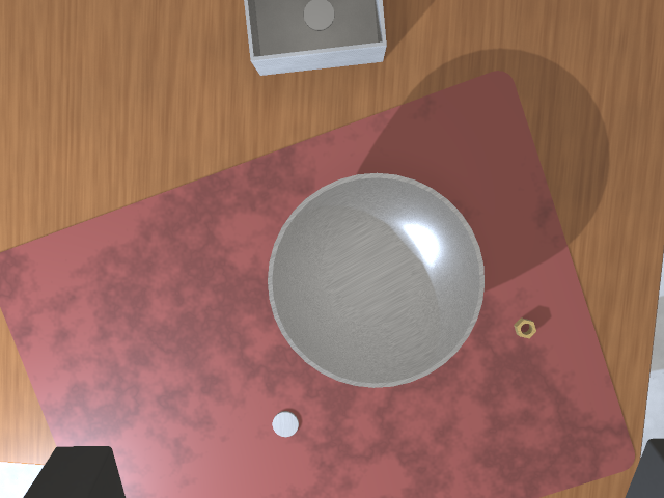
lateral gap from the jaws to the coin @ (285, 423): 0.040 m to the left.
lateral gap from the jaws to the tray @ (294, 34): 0.030 m to the left.
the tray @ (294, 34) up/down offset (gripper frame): 0.058 m up.
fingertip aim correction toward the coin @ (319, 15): 0.012 m to the left and 0.071 m up.
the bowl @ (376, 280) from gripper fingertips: 0.277 m.
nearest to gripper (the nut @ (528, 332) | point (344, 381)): Point (344, 381).
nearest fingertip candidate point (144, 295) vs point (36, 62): Point (144, 295).
